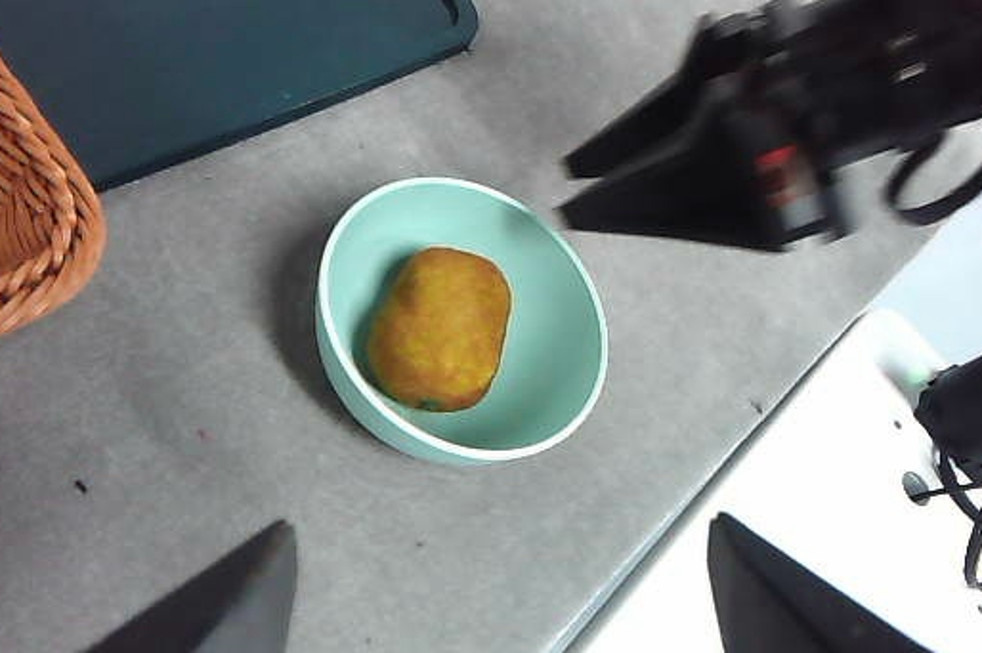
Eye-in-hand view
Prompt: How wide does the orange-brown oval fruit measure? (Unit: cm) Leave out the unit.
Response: 5.2

